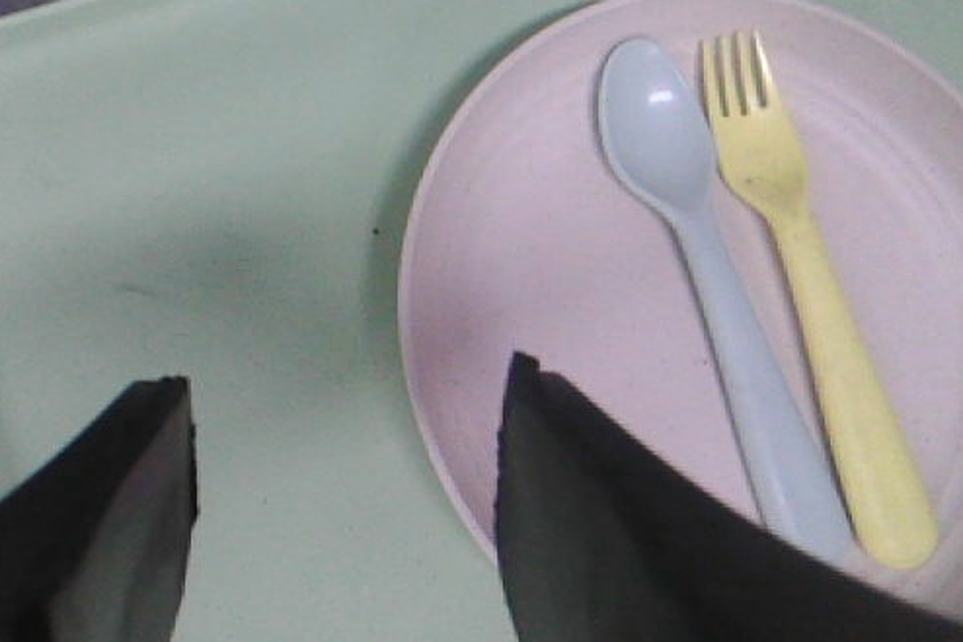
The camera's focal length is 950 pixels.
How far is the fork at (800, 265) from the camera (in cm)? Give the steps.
Real span ≈ 16.3 cm
Edge pixels: (718, 38), (909, 566)
Span in pixels = √((909 − 718)² + (566 − 38)²) = 561 px
Depth = focal length × real span ÷ span in pixels = 950 × 16.3 ÷ 561 = 27.6 cm
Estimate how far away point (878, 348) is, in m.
0.29
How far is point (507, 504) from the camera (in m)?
0.12
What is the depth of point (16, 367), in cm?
26.8
